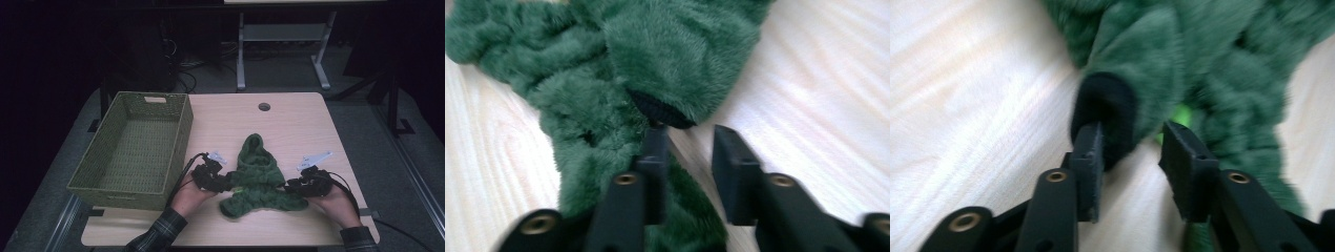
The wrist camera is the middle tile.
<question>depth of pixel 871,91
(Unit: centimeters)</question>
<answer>roughly 12.2 centimeters</answer>
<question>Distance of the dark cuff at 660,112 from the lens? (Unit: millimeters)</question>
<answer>roughly 98 millimeters</answer>
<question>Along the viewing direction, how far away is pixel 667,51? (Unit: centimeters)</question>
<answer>roughly 9.6 centimeters</answer>
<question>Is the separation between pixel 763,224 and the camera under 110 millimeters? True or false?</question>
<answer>true</answer>
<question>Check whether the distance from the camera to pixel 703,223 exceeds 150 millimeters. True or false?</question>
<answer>false</answer>
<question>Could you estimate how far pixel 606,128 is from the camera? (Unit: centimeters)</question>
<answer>roughly 10.3 centimeters</answer>
